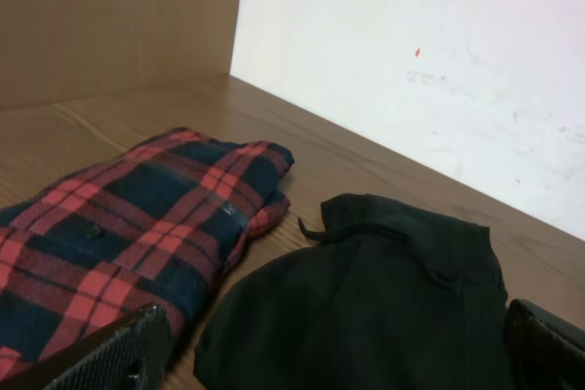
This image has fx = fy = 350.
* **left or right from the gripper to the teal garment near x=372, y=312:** right
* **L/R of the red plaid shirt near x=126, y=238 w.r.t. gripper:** left
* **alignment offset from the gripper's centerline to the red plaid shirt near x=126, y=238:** 5.4 inches to the left, 2.3 inches down
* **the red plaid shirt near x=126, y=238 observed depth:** 9.4 inches
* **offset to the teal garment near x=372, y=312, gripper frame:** 1.2 inches to the right, 4.4 inches down, 4.6 inches forward
